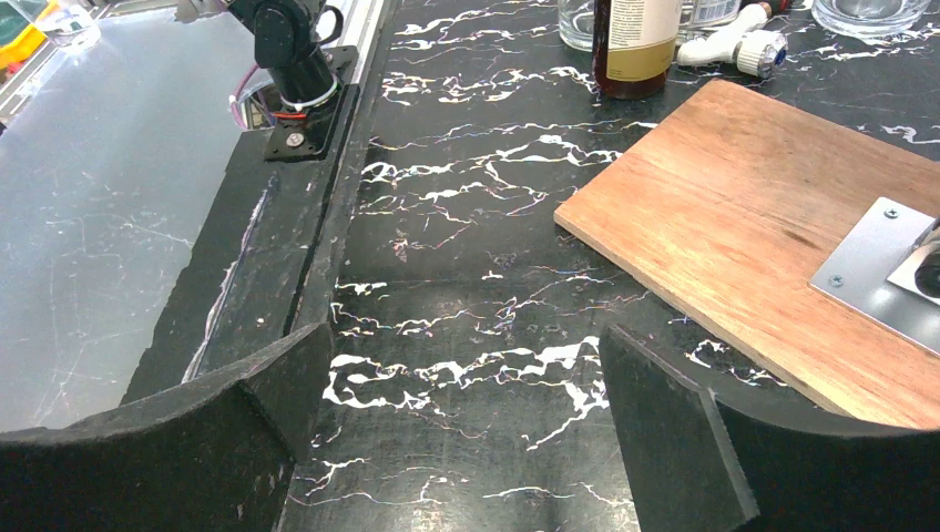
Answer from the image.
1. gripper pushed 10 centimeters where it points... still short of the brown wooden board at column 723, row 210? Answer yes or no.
Yes.
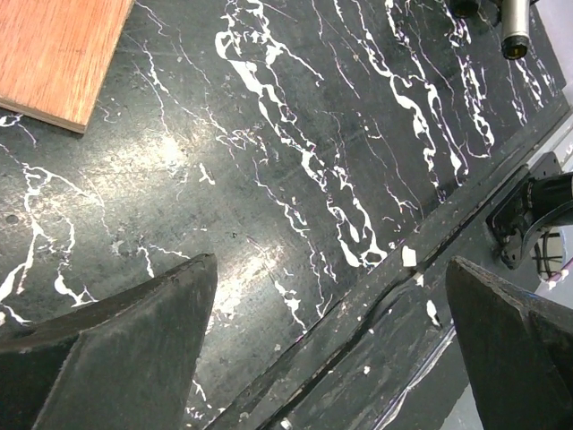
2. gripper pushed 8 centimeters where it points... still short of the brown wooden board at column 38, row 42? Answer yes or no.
Yes.
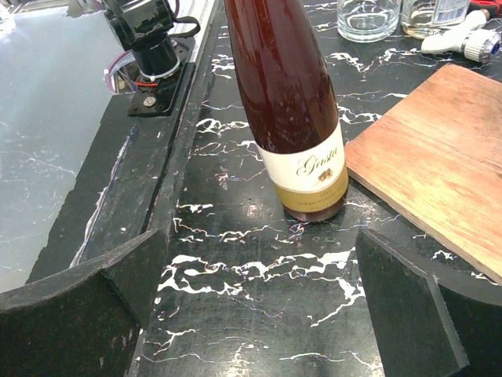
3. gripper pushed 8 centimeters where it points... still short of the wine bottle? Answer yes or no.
Yes.
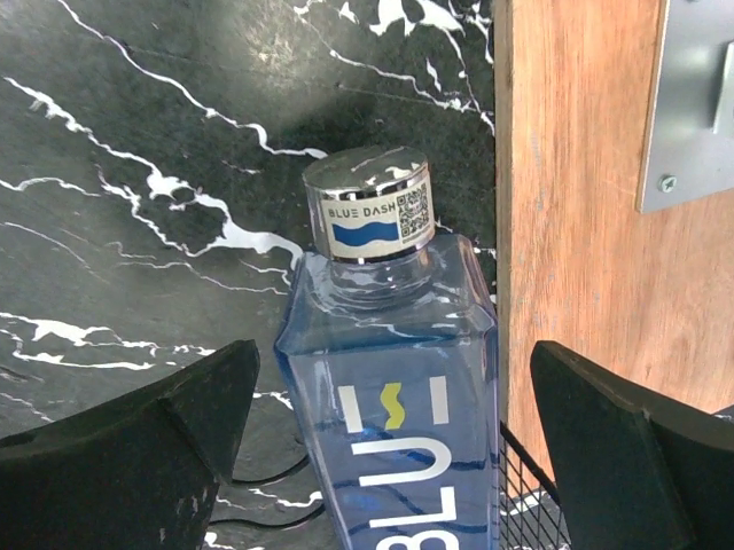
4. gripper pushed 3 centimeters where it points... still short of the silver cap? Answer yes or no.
No.
